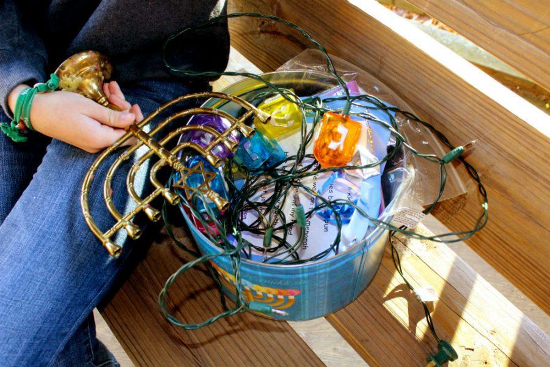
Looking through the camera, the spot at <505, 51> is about 60.0 cm away.
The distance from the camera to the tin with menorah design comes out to 61.2 cm.
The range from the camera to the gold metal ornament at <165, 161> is 65.3 cm.
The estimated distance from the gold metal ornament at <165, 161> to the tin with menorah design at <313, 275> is 16.7 cm.
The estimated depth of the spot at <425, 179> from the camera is 69.1 cm.
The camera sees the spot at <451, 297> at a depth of 72.5 cm.
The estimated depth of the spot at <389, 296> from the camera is 73.1 cm.
